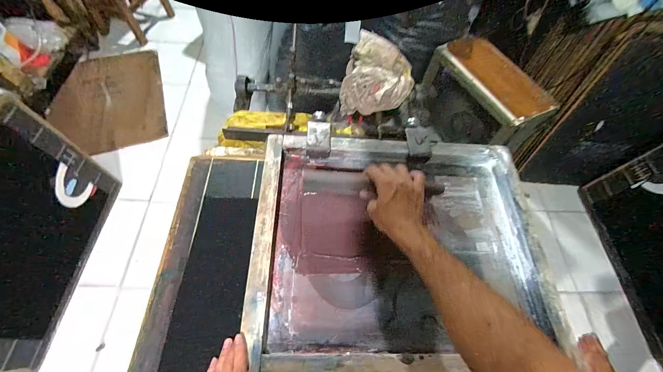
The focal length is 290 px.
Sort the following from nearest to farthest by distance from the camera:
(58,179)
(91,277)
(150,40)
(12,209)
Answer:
(12,209), (58,179), (91,277), (150,40)

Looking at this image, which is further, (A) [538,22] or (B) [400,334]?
(A) [538,22]

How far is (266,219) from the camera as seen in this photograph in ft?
1.831

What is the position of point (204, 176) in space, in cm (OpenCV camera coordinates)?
(-27.7, -2.0, 62.7)

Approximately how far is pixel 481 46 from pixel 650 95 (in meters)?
0.753

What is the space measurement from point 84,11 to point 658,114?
3.045m

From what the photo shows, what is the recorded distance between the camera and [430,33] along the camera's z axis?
1218 mm

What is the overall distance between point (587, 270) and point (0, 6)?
311.3 cm

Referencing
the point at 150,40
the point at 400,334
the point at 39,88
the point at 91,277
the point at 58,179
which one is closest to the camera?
the point at 400,334

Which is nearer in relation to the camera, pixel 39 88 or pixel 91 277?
pixel 91 277

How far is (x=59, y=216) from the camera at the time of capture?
1163mm

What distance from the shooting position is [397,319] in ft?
1.682

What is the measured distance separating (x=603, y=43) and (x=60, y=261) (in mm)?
2302

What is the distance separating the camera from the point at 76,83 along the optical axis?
5.663 feet

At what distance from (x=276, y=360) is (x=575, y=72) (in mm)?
1553

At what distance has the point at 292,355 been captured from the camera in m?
0.454

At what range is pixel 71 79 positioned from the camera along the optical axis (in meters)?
1.727

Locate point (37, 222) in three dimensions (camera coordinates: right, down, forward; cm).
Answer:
(-110.6, 13.7, 108.6)

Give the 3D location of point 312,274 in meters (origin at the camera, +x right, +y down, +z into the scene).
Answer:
(-0.036, 0.168, 0.548)

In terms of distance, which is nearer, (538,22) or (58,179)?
(58,179)

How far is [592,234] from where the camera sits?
4.686 ft

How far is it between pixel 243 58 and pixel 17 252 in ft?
3.801

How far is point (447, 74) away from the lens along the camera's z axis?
1.348 m
